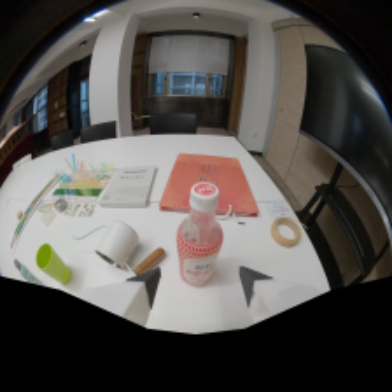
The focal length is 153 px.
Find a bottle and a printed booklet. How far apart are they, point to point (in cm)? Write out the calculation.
Bottle: pixel (198, 239), depth: about 17.5 cm
Printed booklet: pixel (128, 186), depth: about 49.9 cm
Offset across the image: about 25.4 cm
Depth offset = 49.9 - 17.5 = 32.4 cm
Total distance = sqrt(offset across the image^2 + depth offset^2) = sqrt(25.4^2 + 32.4^2) = 41.2 cm
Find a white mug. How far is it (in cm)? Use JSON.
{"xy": [118, 240], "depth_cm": 26.8}
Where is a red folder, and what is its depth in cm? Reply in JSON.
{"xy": [230, 182], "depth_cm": 54.4}
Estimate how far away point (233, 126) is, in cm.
378.6
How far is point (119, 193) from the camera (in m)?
0.468
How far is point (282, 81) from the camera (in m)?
1.585
